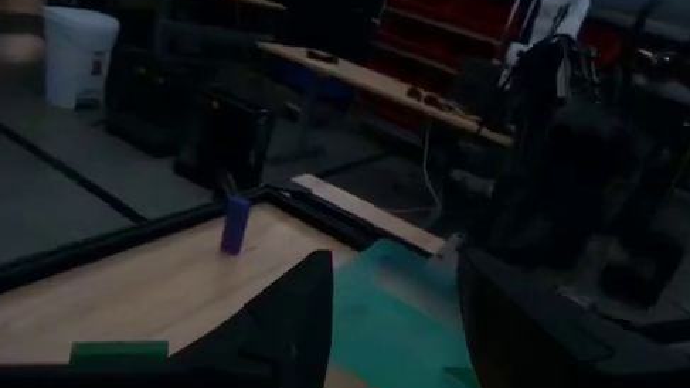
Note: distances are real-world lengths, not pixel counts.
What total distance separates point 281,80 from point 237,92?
1.28 metres

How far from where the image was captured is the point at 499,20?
3.55 m

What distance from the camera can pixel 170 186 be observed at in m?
2.58

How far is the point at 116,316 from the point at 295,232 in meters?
0.30

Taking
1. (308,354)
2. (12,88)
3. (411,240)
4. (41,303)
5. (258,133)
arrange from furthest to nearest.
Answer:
(12,88)
(258,133)
(411,240)
(41,303)
(308,354)

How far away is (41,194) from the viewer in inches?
84.54

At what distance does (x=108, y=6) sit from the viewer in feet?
11.57

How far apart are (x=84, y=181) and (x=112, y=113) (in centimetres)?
84.1

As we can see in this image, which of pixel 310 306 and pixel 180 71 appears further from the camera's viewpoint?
pixel 180 71

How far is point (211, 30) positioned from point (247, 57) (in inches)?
14.30

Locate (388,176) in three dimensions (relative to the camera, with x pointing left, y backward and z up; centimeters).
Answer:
(-33.6, -349.6, 13.5)

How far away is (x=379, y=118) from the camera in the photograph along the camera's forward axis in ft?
13.79

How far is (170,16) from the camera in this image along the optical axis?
11.175 feet

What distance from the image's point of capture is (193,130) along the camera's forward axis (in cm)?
273.1

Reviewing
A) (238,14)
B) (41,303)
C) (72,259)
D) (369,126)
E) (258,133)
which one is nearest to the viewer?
(41,303)

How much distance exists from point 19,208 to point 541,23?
2.63 m

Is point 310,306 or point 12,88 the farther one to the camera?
point 12,88

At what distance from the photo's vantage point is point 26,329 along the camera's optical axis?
1.338ft

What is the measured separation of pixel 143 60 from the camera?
2851mm

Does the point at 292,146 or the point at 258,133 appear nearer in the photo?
the point at 258,133

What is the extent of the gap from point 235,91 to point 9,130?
1.30 meters

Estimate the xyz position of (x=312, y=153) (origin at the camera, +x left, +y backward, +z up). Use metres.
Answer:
(0.246, -3.504, 0.307)

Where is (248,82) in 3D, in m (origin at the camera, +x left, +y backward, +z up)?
(0.787, -3.766, 0.911)
